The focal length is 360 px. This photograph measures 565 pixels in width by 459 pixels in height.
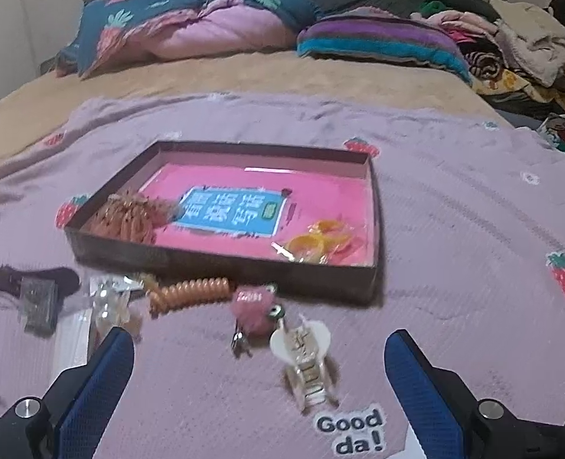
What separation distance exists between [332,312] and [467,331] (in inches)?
4.65

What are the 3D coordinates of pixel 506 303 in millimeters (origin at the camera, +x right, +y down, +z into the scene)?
(209, 67, 285)

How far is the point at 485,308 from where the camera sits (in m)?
0.283

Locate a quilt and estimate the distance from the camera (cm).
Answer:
[190,22], 122.1 cm

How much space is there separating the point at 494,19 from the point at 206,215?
1.852 m

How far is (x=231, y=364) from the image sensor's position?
9.91 inches

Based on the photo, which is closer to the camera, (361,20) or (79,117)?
(79,117)

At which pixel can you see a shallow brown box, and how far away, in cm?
(223,263), 29.7 cm

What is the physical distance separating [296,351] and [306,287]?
0.249ft

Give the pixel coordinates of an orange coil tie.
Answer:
(190, 294)

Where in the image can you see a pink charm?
[252, 309]

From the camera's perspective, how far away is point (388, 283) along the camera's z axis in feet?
1.023

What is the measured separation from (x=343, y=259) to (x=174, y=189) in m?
0.240

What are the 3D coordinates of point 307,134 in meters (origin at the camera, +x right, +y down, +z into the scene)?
(0.042, -0.154, 0.575)

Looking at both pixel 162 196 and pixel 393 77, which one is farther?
pixel 393 77

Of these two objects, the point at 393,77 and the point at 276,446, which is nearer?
the point at 276,446

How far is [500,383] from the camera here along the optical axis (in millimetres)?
225

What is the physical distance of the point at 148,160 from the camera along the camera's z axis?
0.477 meters

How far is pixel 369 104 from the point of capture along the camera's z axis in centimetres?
71.4

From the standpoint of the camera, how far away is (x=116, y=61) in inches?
49.29

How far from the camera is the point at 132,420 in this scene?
20.9cm
